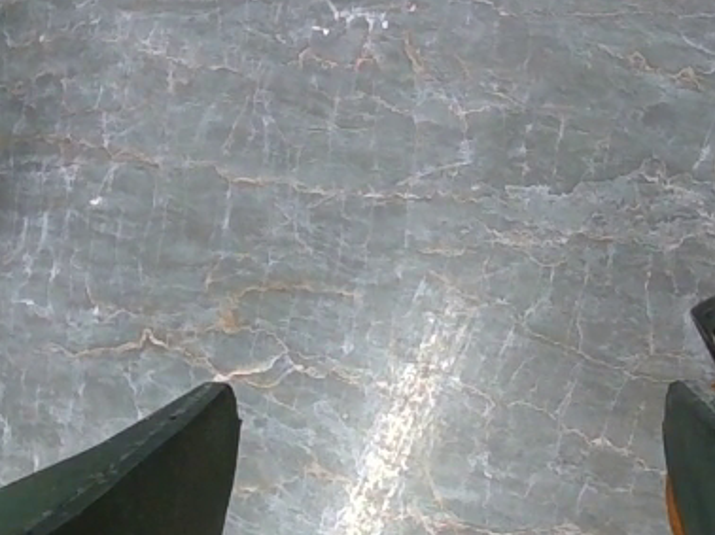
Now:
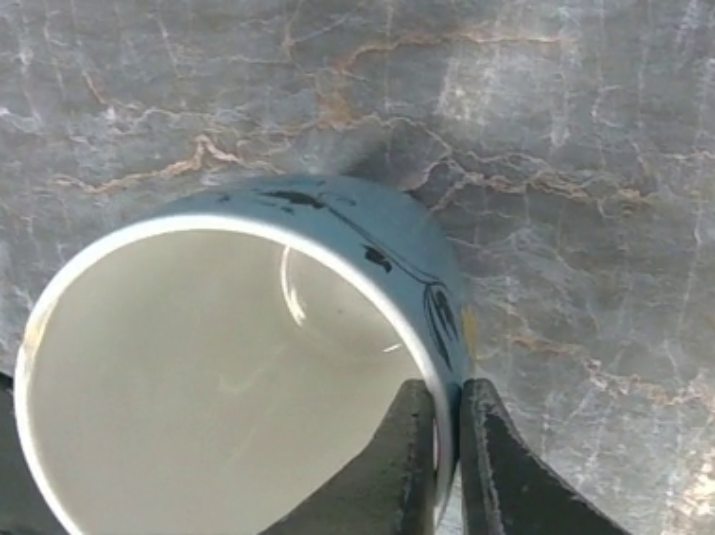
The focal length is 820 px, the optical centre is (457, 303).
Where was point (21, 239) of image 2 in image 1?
[15, 383]
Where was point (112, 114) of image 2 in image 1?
[96, 310]
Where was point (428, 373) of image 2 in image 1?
moved
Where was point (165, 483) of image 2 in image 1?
hidden
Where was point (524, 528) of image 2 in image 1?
on the gripper
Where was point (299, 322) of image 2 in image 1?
hidden
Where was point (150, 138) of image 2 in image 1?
[115, 327]
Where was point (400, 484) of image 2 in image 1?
on the gripper
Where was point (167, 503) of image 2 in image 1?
hidden
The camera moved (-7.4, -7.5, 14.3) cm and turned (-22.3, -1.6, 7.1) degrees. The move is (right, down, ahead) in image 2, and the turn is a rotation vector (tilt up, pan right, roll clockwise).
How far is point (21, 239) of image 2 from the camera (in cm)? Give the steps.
Same point in image 1: (15, 383)
Lens distortion: small
Without the rotation = (15, 383) rotated by (22.3, 1.6, -7.1) degrees = (27, 114)
Disparity in y = 114 - 239 = -125 px
Pixels from centre = 114 - 303 = -189 px
Depth = (focal length * move down - pixels from centre * move ahead) / disparity = (820 * (-7.5) - (-189) * 14.3) / (-125) = (-6150 - (-2702.7)) / (-125) = -3447.3 / (-125) = 27.6 cm
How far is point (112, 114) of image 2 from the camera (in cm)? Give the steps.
Same point in image 1: (96, 310)
Lens distortion: small
Without the rotation = (96, 310) rotated by (22.3, 1.6, -7.1) degrees = (84, 26)
Disparity in y = 26 - 114 = -88 px
Pixels from centre = 26 - 303 = -277 px
Depth = (focal length * move down - pixels from centre * move ahead) / disparity = (820 * (-7.5) - (-277) * 14.3) / (-88) = (-6150 - (-3961.1)) / (-88) = -2188.9 / (-88) = 24.9 cm
